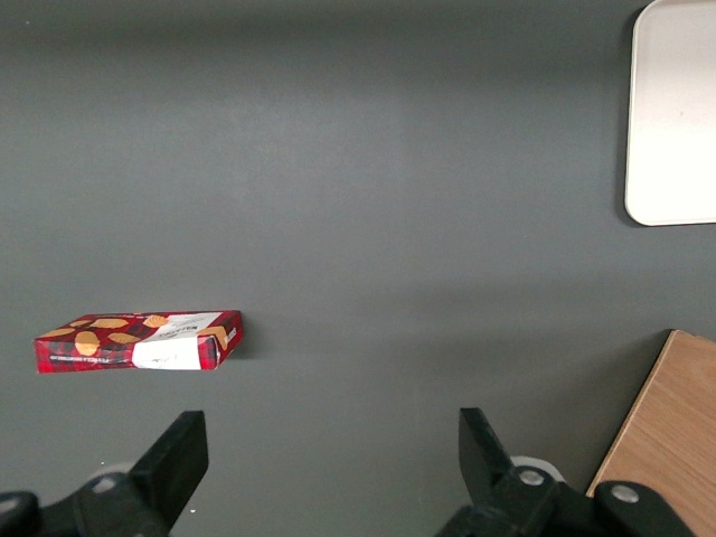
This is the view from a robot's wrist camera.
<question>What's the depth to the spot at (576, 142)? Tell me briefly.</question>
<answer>Depth: 53.1 centimetres.</answer>
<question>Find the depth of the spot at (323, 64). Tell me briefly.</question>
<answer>About 52.0 centimetres.</answer>
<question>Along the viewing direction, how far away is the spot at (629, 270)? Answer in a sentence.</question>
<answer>The spot at (629, 270) sits about 55.7 centimetres away.</answer>
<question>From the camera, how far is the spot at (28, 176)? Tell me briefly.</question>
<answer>Approximately 54.6 centimetres.</answer>
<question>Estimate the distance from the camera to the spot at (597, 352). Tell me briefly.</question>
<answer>Around 57.5 centimetres.</answer>
